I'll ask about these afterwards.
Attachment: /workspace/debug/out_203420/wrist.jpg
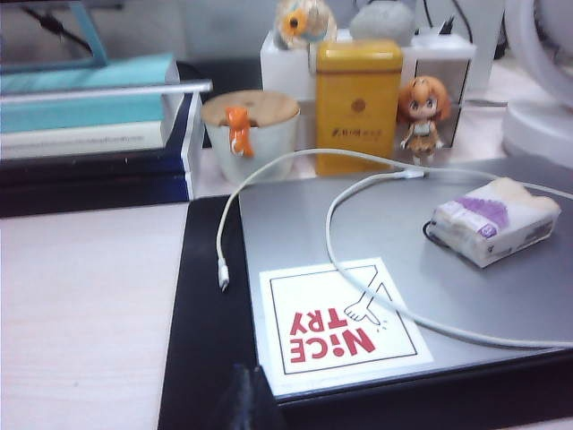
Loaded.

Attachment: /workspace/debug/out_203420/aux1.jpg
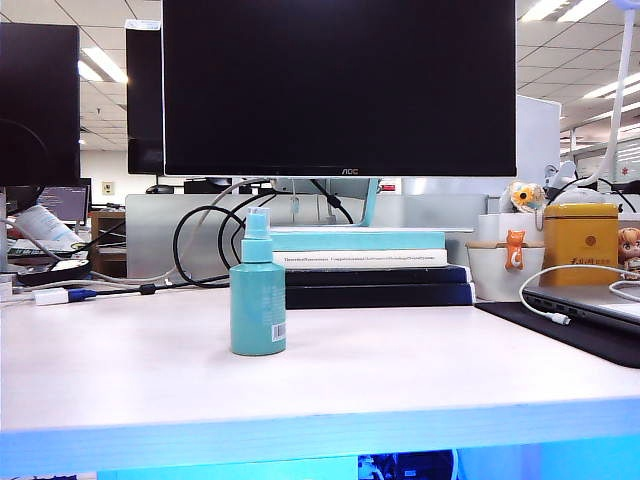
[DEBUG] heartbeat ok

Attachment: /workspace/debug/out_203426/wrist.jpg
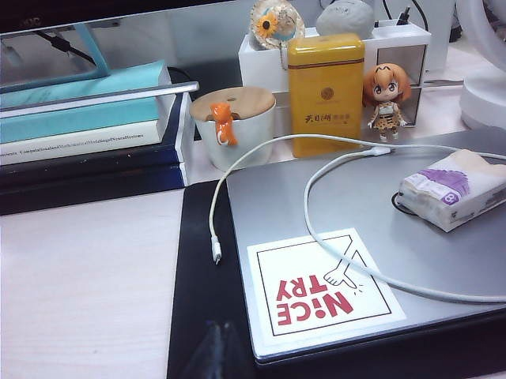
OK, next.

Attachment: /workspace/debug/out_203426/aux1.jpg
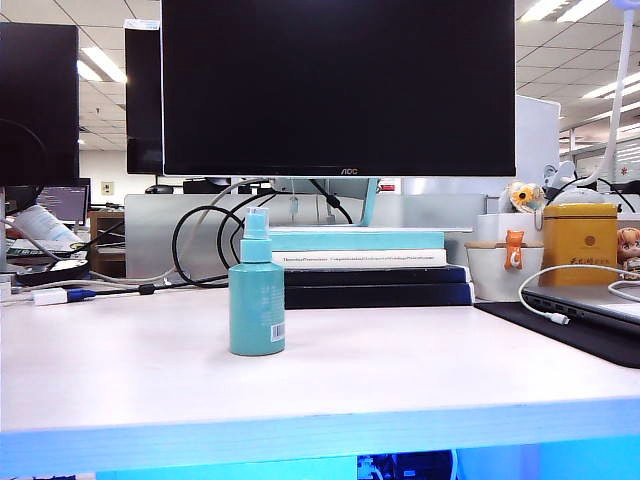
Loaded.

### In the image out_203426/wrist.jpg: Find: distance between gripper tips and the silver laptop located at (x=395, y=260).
202 mm

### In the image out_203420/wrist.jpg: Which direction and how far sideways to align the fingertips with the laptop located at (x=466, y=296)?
right: 120 mm

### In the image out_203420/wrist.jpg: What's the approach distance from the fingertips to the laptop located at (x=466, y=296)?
141 mm

